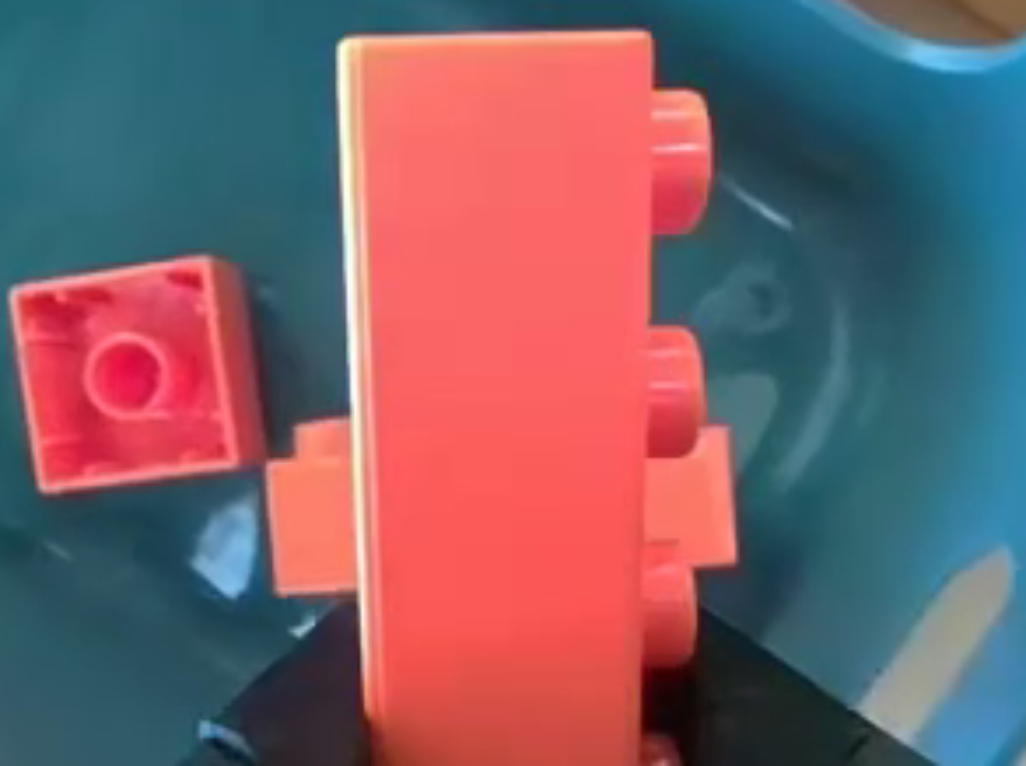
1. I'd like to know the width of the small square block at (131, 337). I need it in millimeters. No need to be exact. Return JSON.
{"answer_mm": 35}
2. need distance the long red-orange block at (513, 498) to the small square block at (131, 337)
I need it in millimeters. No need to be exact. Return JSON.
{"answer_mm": 105}
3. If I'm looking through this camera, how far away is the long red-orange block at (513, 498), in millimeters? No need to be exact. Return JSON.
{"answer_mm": 80}
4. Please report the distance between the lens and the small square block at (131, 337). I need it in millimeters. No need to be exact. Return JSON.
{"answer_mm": 171}
